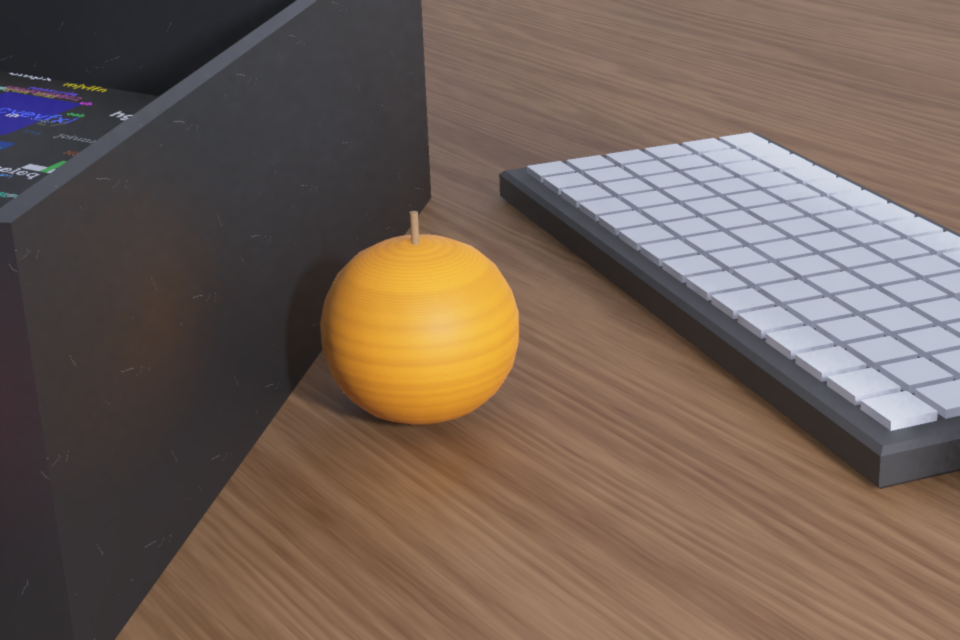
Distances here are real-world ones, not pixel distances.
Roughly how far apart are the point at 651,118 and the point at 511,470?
39.1cm

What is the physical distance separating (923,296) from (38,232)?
0.323 meters

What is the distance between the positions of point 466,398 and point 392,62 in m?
0.206

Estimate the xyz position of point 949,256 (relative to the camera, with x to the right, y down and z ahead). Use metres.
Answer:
(0.172, -0.023, 0.613)

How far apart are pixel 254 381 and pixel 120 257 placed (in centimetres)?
11.2

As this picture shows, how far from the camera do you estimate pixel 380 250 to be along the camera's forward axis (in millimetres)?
524

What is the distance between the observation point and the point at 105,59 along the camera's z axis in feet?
2.467

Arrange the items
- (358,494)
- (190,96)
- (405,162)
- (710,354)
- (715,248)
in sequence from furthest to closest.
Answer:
(405,162), (715,248), (710,354), (358,494), (190,96)

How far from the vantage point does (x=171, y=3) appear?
0.735 metres

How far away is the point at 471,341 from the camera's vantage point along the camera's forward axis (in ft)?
1.672

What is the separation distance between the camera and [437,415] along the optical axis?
0.521m

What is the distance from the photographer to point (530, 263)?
2.202 feet

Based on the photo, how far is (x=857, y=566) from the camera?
1.472ft

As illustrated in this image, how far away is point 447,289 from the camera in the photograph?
509 mm

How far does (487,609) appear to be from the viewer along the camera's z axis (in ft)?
1.430

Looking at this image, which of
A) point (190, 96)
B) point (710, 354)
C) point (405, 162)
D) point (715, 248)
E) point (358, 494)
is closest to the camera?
point (190, 96)

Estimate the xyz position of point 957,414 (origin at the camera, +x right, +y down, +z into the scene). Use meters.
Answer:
(0.142, 0.028, 0.498)

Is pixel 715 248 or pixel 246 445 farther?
pixel 715 248

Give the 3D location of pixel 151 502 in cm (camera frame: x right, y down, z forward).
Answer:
(-8.8, 4.9, 44.9)

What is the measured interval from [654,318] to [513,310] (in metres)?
0.102

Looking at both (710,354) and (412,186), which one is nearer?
(710,354)

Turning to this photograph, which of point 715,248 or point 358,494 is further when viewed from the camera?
point 715,248

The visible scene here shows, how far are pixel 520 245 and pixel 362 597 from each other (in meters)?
0.273
